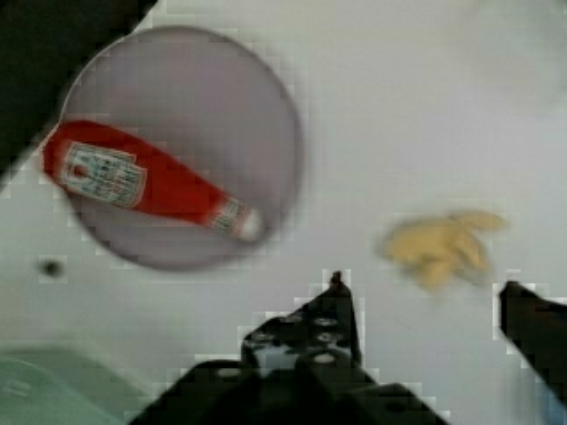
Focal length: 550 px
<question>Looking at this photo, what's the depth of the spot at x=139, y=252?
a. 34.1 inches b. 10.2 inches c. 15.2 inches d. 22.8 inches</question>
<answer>d</answer>
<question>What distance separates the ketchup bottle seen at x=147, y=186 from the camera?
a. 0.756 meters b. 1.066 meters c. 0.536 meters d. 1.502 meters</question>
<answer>c</answer>
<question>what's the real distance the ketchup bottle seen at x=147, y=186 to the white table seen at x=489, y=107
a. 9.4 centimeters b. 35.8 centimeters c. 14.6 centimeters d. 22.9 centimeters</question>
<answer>b</answer>
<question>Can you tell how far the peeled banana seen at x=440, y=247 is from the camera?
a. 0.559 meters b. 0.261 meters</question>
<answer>a</answer>
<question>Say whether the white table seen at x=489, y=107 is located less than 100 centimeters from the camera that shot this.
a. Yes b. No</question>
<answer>a</answer>
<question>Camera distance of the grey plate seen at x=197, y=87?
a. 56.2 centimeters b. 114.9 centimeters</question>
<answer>a</answer>
